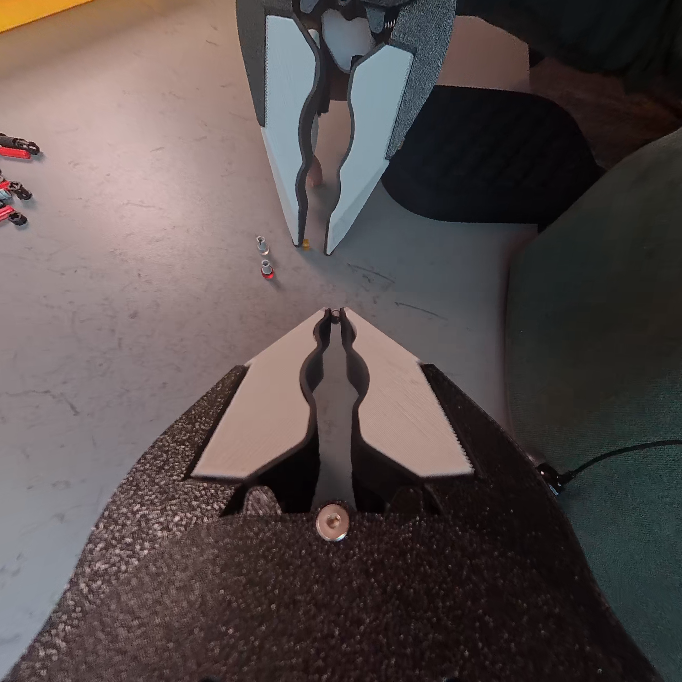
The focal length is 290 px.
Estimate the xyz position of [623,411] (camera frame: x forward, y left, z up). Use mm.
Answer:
(125, -123, -31)

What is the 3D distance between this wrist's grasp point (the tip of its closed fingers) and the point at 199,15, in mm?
320

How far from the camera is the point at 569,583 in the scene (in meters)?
0.048

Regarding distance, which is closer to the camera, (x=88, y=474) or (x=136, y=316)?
(x=88, y=474)

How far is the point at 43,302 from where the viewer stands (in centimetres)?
16.2

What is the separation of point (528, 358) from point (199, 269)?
209 mm

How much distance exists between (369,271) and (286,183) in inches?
2.90

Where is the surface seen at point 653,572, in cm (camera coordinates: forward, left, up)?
(11.5, -12.5, -9.2)

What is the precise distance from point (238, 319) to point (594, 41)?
0.317 metres

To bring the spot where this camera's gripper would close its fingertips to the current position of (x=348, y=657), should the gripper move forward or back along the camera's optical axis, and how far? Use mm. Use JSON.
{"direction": "back", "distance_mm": 115}

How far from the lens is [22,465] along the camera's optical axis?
0.449 feet

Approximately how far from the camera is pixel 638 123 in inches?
58.74

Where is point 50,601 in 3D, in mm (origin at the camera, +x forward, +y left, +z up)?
(123, 125, -112)

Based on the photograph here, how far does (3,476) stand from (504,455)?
212mm

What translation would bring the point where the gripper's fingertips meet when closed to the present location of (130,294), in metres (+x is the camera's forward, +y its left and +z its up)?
(0.017, 0.125, 0.013)

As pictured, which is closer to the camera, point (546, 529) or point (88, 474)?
point (546, 529)

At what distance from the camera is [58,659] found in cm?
4.0

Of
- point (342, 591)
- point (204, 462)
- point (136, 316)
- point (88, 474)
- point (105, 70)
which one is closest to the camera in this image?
point (342, 591)

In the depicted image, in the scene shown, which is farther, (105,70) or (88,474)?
(105,70)

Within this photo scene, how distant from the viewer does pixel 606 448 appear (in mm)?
126

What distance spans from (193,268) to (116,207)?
0.067 metres

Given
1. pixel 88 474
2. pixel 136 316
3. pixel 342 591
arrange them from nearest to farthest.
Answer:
pixel 342 591 < pixel 88 474 < pixel 136 316

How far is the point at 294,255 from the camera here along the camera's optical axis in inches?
7.59

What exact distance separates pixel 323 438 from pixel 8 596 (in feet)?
0.482

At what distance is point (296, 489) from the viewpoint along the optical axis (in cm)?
14.8

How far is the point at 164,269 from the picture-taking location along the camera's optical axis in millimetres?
177

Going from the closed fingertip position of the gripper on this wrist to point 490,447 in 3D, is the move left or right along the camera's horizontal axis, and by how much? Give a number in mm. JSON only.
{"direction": "right", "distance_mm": 37}
